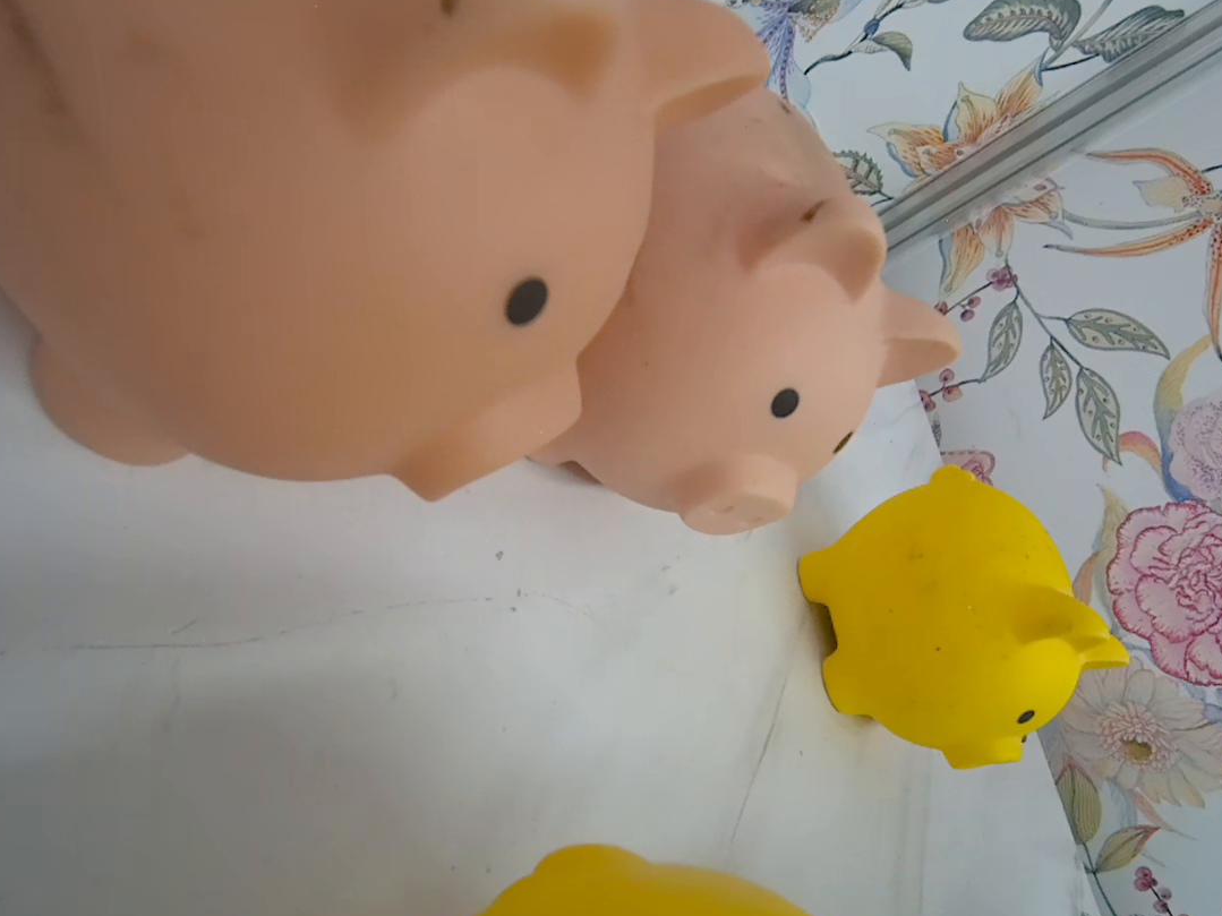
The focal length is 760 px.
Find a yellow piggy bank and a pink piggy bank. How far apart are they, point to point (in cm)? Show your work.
Yellow piggy bank: at (971, 642), depth ≈ 29.6 cm
Pink piggy bank: at (276, 137), depth ≈ 8.1 cm
Difference in the image plane ≈ 18.0 cm
Depth difference = 29.6 − 8.1 = 21.5 cm
Total distance = √(difference in the image plane² + depth difference²) = √(18.0² + 21.5²) = 28.0 cm
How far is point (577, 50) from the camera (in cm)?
8.6
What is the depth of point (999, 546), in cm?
30.6
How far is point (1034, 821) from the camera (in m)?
0.563
